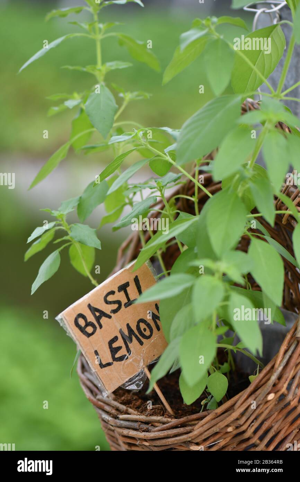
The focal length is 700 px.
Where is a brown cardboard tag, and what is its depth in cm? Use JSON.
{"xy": [117, 327], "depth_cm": 51.9}
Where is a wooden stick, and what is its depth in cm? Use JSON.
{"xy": [159, 392], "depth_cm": 51.1}
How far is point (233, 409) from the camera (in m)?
0.46
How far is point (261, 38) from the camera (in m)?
0.49
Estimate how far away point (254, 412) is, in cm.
46.4
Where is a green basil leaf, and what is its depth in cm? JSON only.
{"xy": [207, 128], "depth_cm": 42.3}
